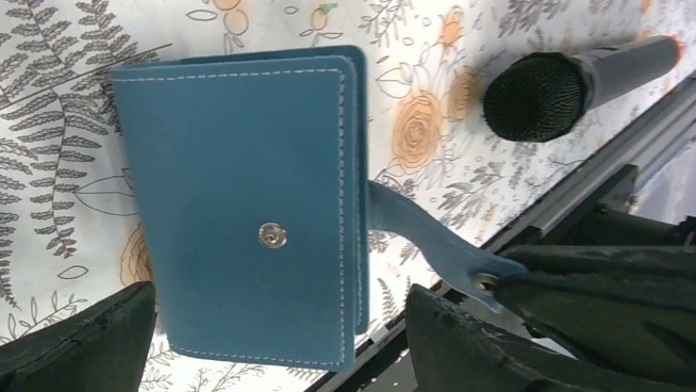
**Question:** Does the black microphone appear on the left or right relative to the tool tip?
**Answer:** right

**Question:** Need depth of the small blue card holder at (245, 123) from the camera.
**Answer:** 13.1 cm

**Question:** Give the along-axis distance from the fingertip plane to the black microphone.
**Answer:** 12.9 cm

